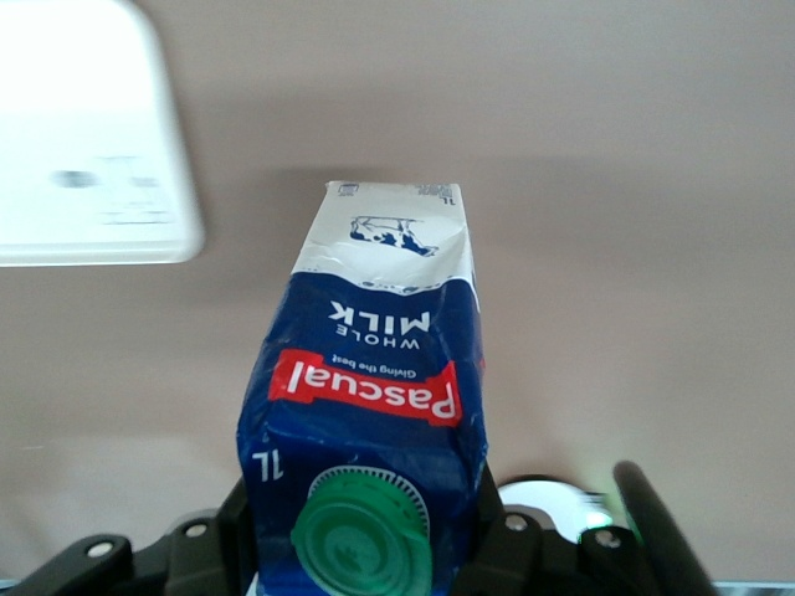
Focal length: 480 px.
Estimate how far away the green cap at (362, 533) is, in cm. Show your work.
Physical span ≈ 3.1 cm
Endpoints: (292, 533), (425, 533)
Span in the image = 425 − 292 = 133 px
Distance = focal length × physical span ÷ span in the image = 480 × 3.1 ÷ 133 = 11.2 cm
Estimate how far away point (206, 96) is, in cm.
39.4
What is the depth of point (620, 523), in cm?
65.7
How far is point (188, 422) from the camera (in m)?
0.583
